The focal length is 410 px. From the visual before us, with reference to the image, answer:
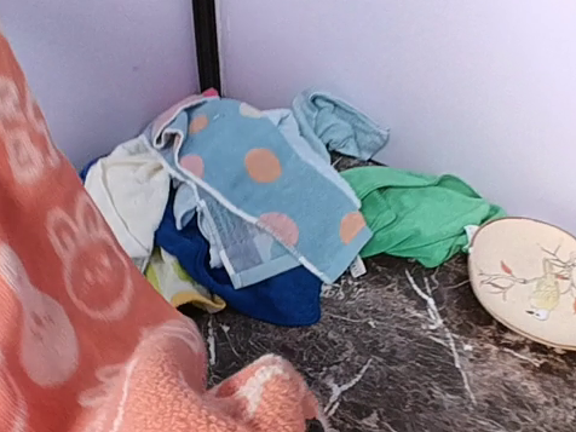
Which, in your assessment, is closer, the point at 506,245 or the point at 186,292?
the point at 186,292

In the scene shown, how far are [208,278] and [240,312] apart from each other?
0.046 metres

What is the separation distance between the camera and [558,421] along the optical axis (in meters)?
0.295

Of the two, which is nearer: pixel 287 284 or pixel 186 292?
pixel 186 292

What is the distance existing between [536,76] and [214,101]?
1.397 feet

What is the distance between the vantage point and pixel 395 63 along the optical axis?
1.771ft

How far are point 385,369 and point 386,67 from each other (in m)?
0.405

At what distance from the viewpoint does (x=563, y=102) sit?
1.372 ft

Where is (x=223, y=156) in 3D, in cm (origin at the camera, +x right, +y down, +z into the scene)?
(-7.3, -6.7, 46.4)

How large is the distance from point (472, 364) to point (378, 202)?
0.215 m

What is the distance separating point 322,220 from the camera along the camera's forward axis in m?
0.434

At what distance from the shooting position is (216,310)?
0.391 metres

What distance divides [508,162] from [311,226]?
0.298m

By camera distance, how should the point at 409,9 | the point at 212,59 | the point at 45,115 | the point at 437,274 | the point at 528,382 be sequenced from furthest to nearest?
the point at 212,59 → the point at 45,115 → the point at 409,9 → the point at 437,274 → the point at 528,382

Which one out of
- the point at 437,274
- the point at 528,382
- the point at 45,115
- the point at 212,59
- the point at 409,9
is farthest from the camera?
the point at 212,59

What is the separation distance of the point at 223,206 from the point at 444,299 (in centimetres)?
25.7

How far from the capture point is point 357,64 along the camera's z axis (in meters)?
0.578

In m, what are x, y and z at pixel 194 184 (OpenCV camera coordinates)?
(-0.108, -0.036, 0.470)

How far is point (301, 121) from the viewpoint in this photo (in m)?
0.613

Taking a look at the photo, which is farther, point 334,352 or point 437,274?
point 437,274

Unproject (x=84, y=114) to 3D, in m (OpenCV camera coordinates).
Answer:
(-0.322, -0.162, 0.590)

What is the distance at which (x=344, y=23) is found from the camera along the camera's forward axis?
552mm

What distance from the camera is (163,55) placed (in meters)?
0.671
